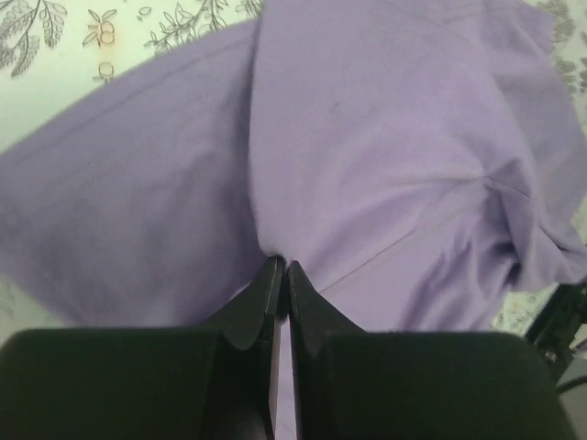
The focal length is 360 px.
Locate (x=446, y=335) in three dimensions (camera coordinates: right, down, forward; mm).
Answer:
(15, 10, 33)

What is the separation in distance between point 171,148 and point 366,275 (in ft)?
0.479

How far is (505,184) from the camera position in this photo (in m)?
0.257

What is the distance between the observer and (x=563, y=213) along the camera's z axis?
323 mm

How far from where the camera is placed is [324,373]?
35 millimetres

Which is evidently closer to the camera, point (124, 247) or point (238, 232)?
point (124, 247)

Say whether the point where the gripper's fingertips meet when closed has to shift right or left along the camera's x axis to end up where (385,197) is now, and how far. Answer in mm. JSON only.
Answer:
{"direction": "right", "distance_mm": 64}

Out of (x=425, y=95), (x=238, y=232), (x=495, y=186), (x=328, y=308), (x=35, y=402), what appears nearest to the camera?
(x=35, y=402)

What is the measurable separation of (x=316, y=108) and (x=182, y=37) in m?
0.076

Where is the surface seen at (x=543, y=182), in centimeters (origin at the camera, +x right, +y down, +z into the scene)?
(21.3, -3.3, 29.4)

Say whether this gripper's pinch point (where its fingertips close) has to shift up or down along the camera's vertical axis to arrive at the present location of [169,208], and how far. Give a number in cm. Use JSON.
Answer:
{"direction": "up", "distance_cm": 2.5}

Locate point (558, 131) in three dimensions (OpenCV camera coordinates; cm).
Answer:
(22.0, -7.4, 28.8)

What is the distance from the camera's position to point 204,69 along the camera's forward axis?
0.169 metres

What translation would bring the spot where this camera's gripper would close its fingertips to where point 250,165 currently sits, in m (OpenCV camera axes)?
(-0.017, -0.048, 0.036)

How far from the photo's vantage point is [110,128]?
0.514 ft

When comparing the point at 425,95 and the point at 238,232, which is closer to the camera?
the point at 238,232

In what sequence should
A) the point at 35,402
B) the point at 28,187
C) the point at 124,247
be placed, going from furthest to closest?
the point at 124,247 > the point at 28,187 > the point at 35,402

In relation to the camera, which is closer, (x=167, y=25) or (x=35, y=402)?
(x=35, y=402)

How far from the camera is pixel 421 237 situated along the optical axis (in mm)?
252

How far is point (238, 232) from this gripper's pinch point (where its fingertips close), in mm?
52

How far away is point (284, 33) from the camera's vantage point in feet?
0.596

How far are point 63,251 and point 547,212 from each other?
329mm

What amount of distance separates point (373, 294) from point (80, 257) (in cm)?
18.0

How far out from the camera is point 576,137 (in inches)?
11.71

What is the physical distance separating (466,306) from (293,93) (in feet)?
0.636

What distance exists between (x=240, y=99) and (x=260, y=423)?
5.93 inches

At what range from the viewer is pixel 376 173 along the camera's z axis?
0.217 metres
